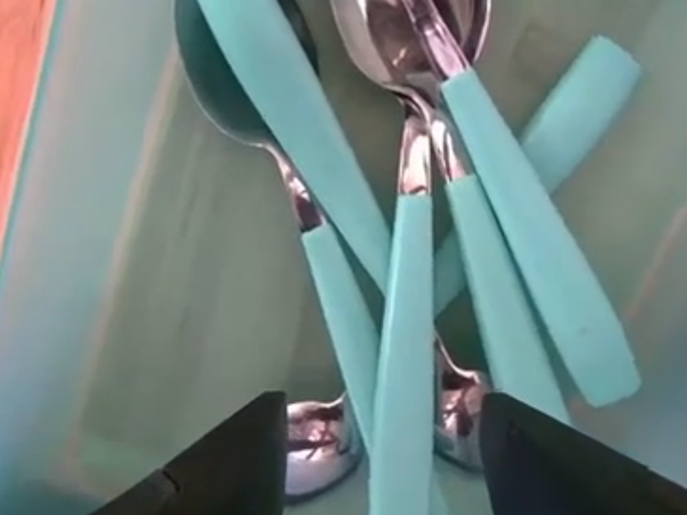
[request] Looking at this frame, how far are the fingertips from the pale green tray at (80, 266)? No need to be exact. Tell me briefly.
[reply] The gap is 14 cm.
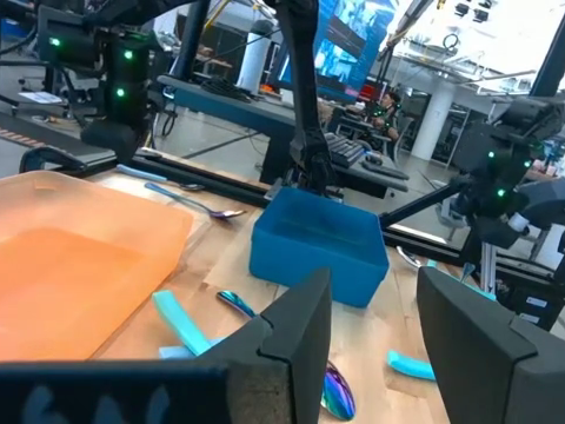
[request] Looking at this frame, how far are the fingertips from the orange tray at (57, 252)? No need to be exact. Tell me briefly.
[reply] The gap is 45 cm.
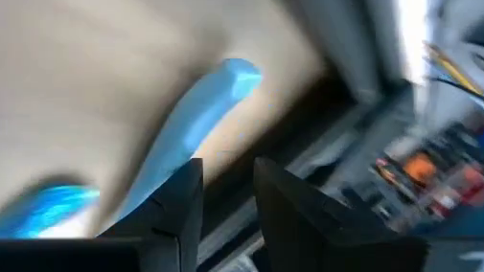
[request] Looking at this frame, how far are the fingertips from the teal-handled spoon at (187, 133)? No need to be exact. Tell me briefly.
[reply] The gap is 2 cm.
